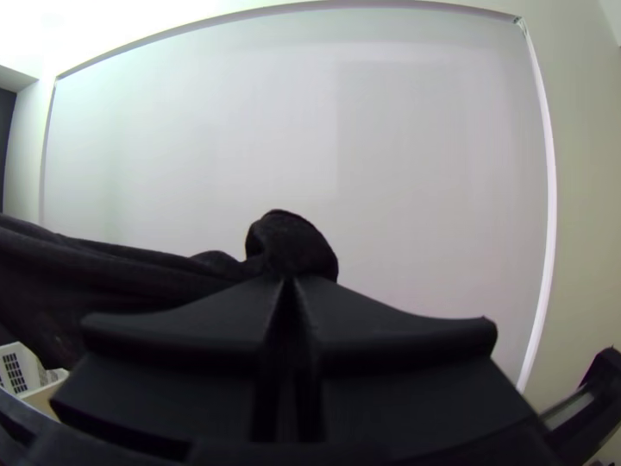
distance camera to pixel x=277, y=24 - 67 centimeters.
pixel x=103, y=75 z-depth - 77 centimeters.
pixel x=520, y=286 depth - 67 centimeters.
